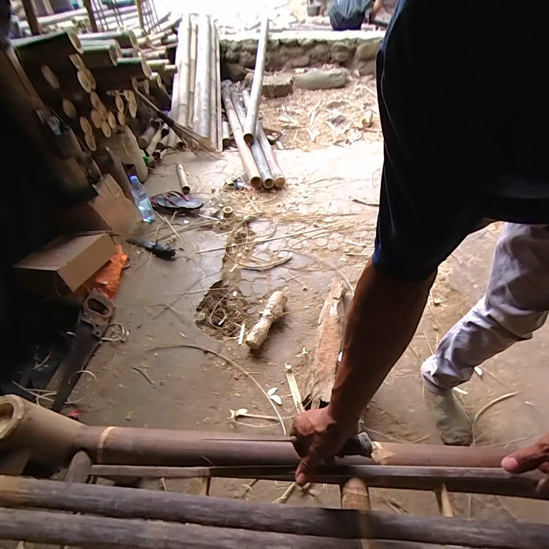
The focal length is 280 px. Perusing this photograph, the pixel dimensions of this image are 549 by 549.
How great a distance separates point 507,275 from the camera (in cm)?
61.1

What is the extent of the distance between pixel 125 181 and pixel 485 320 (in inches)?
60.71

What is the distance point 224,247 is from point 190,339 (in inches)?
19.58

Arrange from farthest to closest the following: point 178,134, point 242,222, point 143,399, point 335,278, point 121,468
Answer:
point 178,134 → point 242,222 → point 335,278 → point 143,399 → point 121,468

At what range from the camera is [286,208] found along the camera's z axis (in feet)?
5.279

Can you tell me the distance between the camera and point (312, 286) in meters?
1.233

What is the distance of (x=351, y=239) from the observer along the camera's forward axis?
4.709 ft

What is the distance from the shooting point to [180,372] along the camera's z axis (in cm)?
96.5

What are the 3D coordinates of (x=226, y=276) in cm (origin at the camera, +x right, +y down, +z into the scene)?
(-21.5, 0.8, 126.1)

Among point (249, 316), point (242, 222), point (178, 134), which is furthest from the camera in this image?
point (178, 134)

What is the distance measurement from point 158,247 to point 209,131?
3.726 ft

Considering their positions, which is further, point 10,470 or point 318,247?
point 318,247

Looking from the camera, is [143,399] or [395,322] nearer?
[395,322]

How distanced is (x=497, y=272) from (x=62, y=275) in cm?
128.8

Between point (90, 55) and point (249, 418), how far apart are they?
1442 millimetres

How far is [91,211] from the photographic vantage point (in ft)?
4.207

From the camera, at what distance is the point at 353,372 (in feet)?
1.288

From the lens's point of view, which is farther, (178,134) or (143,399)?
(178,134)

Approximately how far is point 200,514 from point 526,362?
1.128 m

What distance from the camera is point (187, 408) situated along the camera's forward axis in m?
0.888

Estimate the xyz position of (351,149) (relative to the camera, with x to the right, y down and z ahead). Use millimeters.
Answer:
(552, -891, 2077)

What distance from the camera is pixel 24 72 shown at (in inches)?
36.53

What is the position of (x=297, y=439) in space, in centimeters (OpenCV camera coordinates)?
(3.7, 26.6, 45.3)
